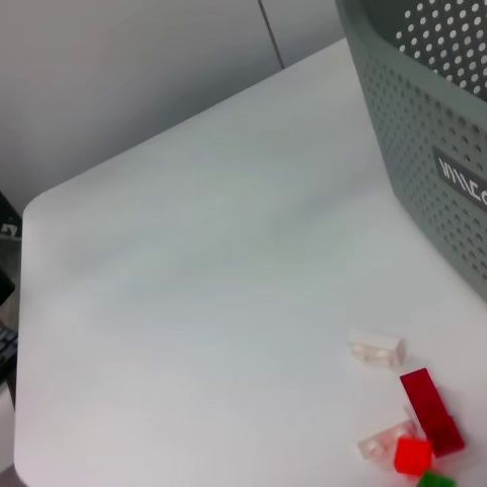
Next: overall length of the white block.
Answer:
About 34 millimetres
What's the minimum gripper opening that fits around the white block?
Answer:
About 18 millimetres
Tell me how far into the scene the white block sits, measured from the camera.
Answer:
About 363 millimetres
